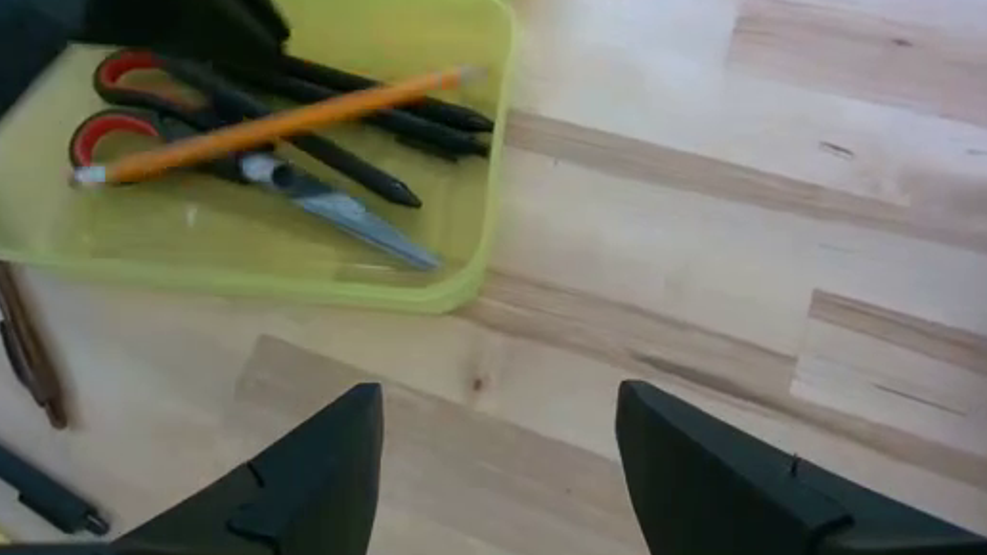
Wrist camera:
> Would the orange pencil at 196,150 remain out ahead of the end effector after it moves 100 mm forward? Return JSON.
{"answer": true}
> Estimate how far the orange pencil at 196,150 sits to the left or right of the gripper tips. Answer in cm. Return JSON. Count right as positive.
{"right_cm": -12.5}
